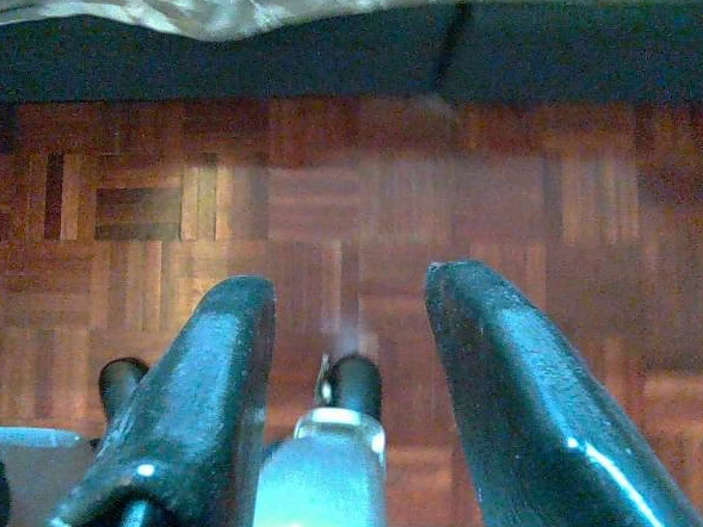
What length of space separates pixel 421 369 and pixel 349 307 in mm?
129

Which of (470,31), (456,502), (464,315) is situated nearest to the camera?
(464,315)

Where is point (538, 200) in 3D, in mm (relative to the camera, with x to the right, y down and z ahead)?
(257, -86, 657)

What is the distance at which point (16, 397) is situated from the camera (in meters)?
0.65

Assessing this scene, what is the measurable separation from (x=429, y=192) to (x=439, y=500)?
415 mm

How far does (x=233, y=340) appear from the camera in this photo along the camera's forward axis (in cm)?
6.8

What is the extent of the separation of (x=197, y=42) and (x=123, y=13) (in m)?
0.07

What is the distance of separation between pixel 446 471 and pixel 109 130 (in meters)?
0.66

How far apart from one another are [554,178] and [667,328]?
259 millimetres

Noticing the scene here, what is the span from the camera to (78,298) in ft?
2.17

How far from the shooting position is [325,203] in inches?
26.03

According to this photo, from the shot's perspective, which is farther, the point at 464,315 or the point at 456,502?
the point at 456,502

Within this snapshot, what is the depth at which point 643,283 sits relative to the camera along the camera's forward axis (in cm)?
65.8

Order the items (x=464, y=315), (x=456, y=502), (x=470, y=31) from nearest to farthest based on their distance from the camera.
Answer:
(x=464, y=315), (x=470, y=31), (x=456, y=502)

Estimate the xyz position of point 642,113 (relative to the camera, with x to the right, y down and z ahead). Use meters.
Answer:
(0.402, -0.207, 0.655)

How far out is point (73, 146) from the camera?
26.28 inches

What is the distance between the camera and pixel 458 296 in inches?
3.32

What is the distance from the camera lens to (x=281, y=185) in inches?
26.10

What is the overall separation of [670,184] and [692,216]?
5.5 centimetres

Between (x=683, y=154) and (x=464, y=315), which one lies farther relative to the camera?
(x=683, y=154)

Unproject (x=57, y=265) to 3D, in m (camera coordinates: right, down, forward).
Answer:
(-0.412, 0.002, 0.664)

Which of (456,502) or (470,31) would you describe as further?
(456,502)

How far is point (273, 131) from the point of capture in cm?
66.2
